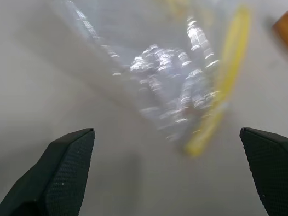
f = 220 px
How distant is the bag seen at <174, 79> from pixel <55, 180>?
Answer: ~12.3 cm
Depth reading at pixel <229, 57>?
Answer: ~21.6 cm
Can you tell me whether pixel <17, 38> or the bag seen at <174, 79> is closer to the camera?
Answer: pixel <17, 38>
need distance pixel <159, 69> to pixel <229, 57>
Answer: ~9.3 cm
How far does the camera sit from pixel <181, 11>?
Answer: ~21.7 cm
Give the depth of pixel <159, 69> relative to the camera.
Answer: ~16.2 cm
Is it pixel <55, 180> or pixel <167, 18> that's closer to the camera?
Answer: pixel <55, 180>
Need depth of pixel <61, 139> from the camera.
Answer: ~7.8 cm
